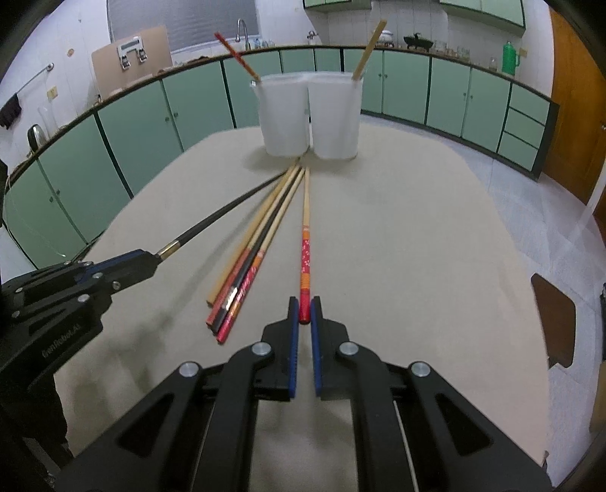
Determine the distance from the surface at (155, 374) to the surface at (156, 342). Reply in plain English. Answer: The surface at (155, 374) and the surface at (156, 342) are 2.8 cm apart.
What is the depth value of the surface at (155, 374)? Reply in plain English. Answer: The distance between the camera and the surface at (155, 374) comes out to 13.4 cm.
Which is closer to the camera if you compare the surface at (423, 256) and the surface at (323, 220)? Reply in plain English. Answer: Looking at the surface at (423, 256) and the surface at (323, 220), what sits nearer the lens is the surface at (423, 256).
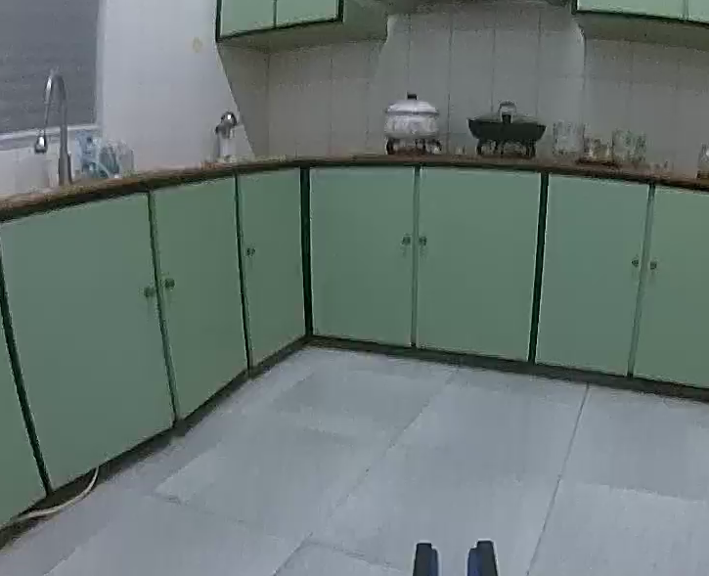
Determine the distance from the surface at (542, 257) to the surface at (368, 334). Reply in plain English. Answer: The surface at (542, 257) and the surface at (368, 334) are 77.4 cm apart.
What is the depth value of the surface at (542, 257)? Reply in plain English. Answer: The distance between the camera and the surface at (542, 257) comes out to 201.6 cm.
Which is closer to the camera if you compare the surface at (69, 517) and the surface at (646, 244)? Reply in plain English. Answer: Looking at the surface at (69, 517) and the surface at (646, 244), what sits nearer the lens is the surface at (69, 517).
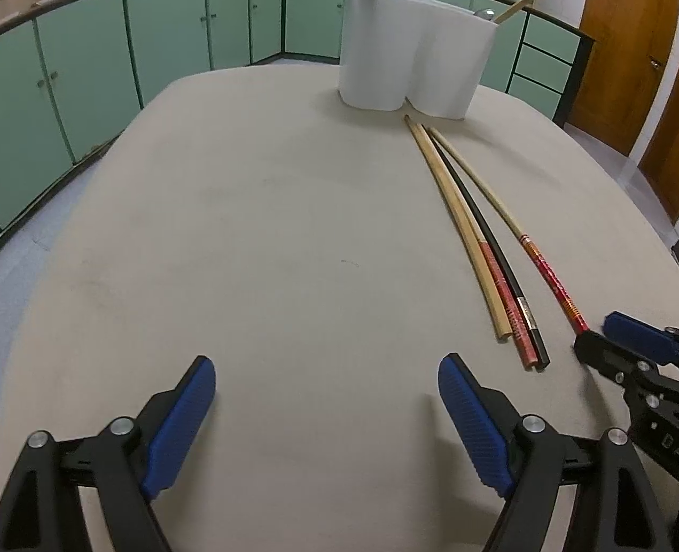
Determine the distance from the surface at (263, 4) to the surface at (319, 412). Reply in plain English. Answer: The surface at (263, 4) and the surface at (319, 412) are 240.1 cm apart.
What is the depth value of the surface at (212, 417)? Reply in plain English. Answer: The distance between the camera and the surface at (212, 417) comes out to 11.3 cm.
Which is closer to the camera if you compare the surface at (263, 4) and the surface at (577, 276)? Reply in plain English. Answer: Looking at the surface at (263, 4) and the surface at (577, 276), what sits nearer the lens is the surface at (577, 276).
